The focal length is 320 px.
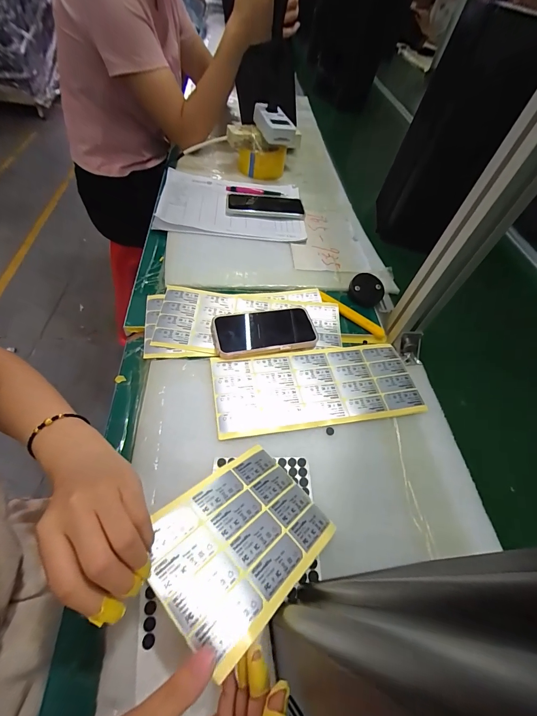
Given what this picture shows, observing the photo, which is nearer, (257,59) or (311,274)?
(311,274)

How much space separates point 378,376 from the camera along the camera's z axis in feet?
1.479

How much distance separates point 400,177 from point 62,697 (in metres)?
0.896

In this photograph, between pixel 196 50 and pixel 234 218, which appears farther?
pixel 196 50

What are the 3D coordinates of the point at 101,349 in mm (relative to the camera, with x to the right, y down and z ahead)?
(-717, -37, 1358)

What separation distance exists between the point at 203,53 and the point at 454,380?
1212mm

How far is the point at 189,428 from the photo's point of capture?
1.244 feet

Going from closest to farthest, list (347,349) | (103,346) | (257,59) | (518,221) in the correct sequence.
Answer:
1. (347,349)
2. (257,59)
3. (518,221)
4. (103,346)

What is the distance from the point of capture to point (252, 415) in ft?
1.287

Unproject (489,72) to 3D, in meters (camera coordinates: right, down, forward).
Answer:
(0.368, -0.475, 0.527)

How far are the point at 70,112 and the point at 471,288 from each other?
3.607 ft

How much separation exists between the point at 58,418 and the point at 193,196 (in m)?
0.568

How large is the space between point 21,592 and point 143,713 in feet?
0.746

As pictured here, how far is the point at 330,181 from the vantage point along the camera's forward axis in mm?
803

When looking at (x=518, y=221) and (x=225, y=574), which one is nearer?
(x=225, y=574)

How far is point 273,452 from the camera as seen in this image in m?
0.369

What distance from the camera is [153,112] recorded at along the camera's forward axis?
0.768m

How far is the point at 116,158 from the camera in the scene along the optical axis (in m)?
0.852

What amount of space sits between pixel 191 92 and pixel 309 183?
0.621 meters

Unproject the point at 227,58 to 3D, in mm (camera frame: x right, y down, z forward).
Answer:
(-113, -824, 874)

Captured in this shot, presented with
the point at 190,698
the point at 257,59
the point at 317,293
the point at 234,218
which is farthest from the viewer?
the point at 257,59

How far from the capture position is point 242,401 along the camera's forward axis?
0.404 meters

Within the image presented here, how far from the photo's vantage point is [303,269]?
1.879 feet
